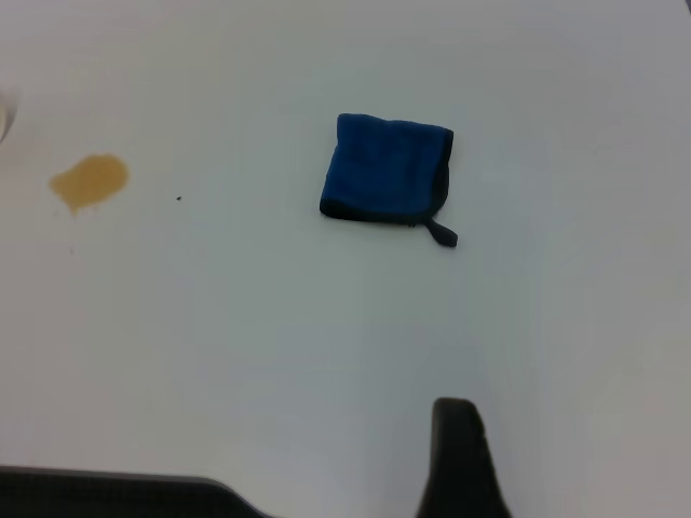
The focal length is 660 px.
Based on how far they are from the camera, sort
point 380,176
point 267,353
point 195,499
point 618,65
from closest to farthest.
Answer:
1. point 195,499
2. point 267,353
3. point 380,176
4. point 618,65

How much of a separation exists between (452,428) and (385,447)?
37.4 cm

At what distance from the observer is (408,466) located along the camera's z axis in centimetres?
46.3

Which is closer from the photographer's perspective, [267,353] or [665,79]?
[267,353]

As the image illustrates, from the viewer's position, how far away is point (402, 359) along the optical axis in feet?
1.658

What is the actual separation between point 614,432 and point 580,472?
4.1 centimetres

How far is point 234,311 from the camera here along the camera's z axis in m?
0.530

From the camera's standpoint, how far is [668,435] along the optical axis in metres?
0.473

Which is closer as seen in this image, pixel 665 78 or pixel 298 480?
pixel 298 480

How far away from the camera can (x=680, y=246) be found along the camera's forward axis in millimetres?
557

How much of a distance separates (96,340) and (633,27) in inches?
24.31

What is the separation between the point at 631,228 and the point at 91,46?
0.563 metres

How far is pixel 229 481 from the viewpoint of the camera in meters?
0.459

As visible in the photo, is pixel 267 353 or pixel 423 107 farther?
pixel 423 107

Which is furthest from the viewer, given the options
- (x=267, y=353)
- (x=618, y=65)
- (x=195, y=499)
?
(x=618, y=65)

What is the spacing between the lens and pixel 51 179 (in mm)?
606

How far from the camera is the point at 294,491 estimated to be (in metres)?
0.455

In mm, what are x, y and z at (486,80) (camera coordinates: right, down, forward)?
(147, -185, 663)

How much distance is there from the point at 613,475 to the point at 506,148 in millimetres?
302

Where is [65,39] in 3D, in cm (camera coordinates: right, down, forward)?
(-29.1, -24.0, 70.4)

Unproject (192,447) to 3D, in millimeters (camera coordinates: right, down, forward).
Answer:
(-105, 131, 472)

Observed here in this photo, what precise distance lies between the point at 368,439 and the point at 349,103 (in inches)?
13.27

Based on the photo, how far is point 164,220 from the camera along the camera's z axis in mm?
579
